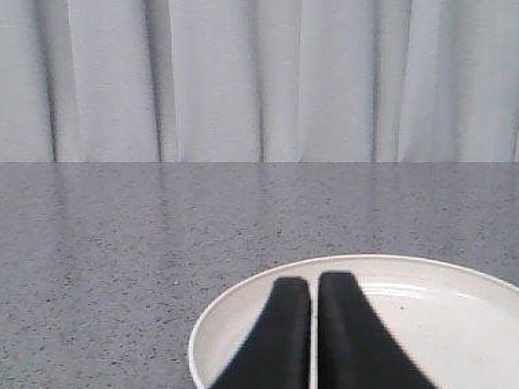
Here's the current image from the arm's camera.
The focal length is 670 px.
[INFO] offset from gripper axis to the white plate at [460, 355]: 8.3 cm to the right, then 16.3 cm down
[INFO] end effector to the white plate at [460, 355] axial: 19.2 cm
